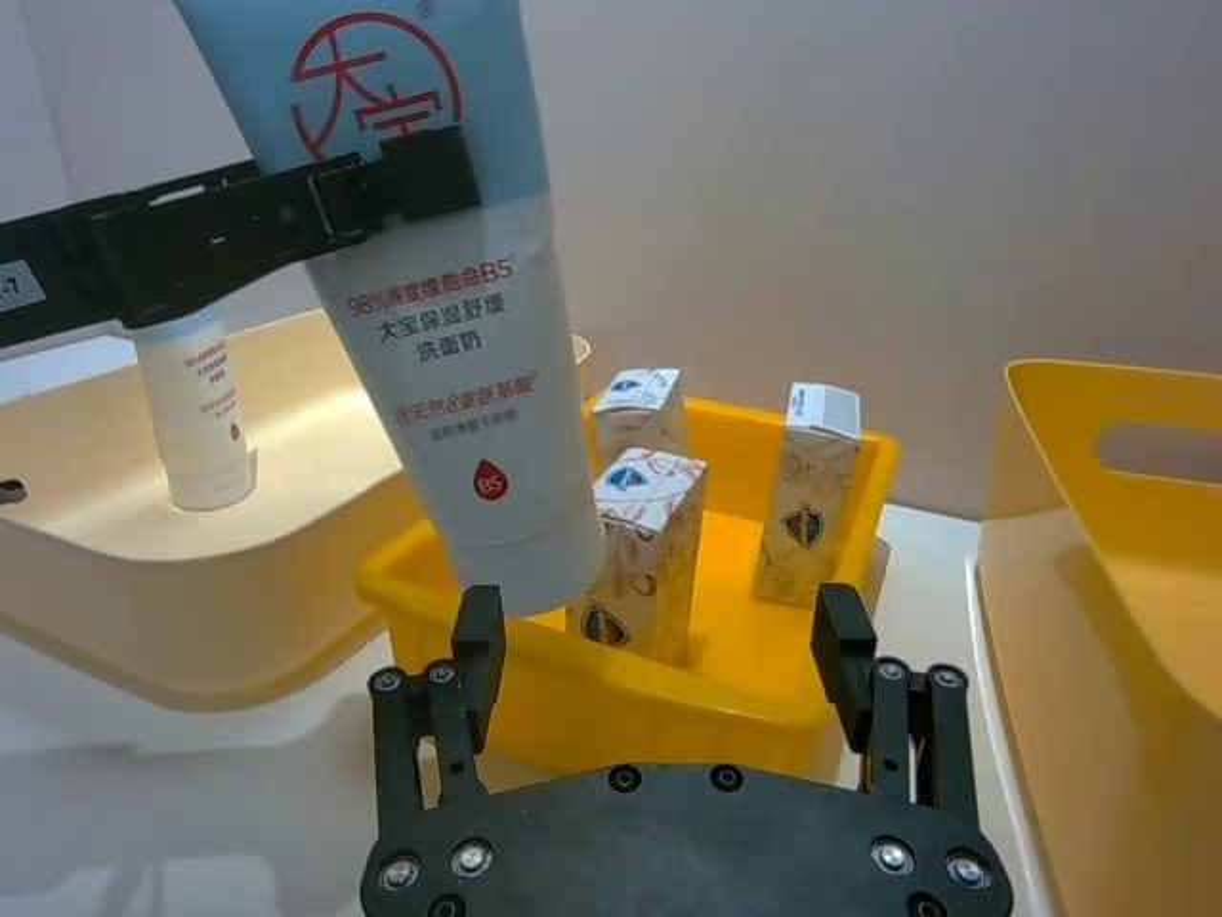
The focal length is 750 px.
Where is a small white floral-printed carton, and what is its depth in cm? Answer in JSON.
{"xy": [821, 449], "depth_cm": 34.2}
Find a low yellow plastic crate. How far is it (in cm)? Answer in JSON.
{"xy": [583, 705], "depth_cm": 25.8}
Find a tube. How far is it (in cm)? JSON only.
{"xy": [447, 304], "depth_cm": 18.3}
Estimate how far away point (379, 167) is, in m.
0.17
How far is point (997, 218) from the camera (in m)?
0.41
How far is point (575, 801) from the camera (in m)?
0.12
